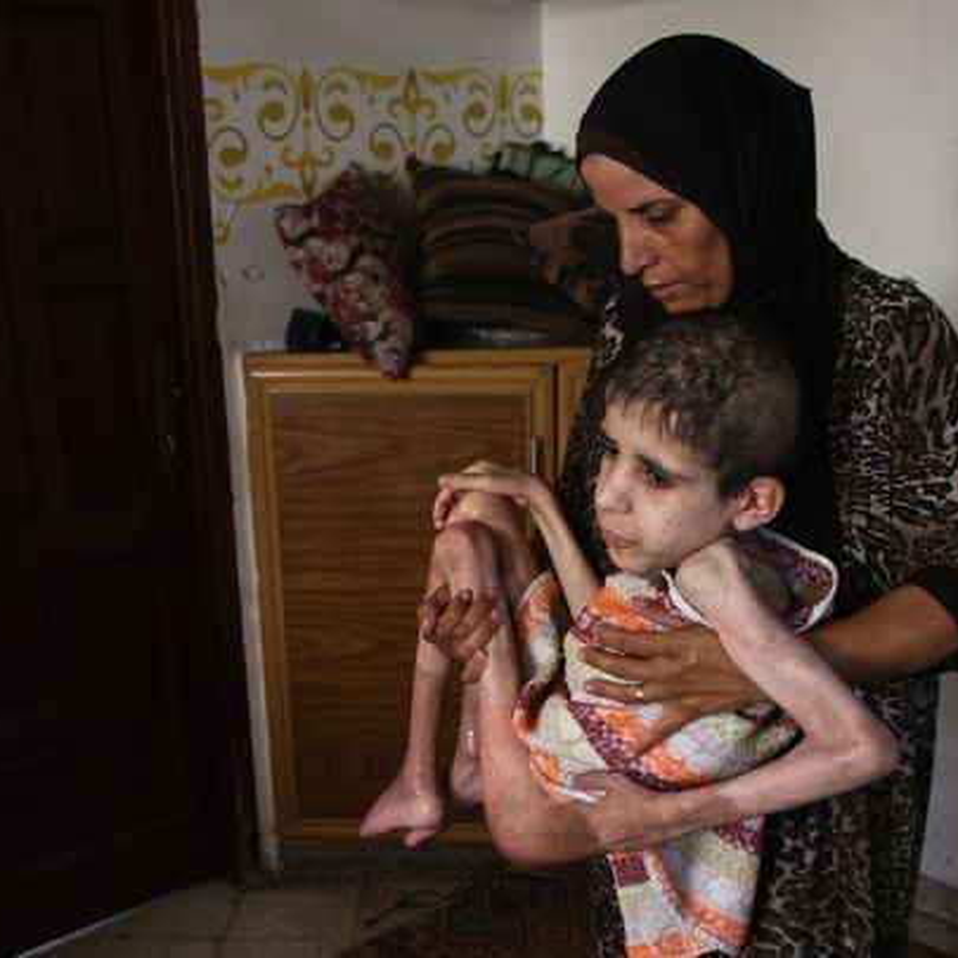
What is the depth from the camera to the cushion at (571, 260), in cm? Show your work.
Edge pixels: (593, 206), (594, 315)
Physical size parallel to the image plane ≈ 21.7 cm
Size in the image = √((594 − 593)² + (315 − 206)²) = 109 px
Focal length ≈ 1220 px
Distance = focal length × physical size ÷ size in the image = 1220 × 21.7 ÷ 109 = 242.9 cm
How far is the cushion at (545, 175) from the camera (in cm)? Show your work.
Edge pixels: (490, 158), (588, 197)
Physical size parallel to the image plane ≈ 23.7 cm
Size in the image = √((588 − 490)² + (197 − 158)²) = 105 px
Distance = focal length × physical size ÷ size in the image = 1220 × 23.7 ÷ 105 = 275.4 cm
